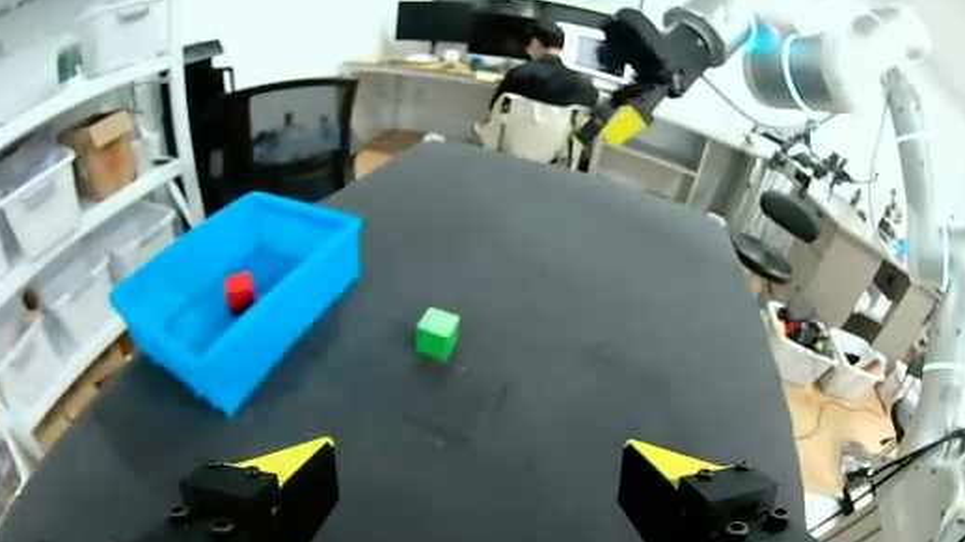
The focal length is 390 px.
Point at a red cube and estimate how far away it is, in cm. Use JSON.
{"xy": [241, 284], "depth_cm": 33.9}
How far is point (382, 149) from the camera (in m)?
2.846
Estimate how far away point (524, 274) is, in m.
0.473
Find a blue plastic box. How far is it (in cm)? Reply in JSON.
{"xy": [299, 250], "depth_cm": 42.5}
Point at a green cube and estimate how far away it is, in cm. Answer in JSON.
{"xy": [438, 325], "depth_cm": 34.2}
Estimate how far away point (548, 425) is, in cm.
30.9
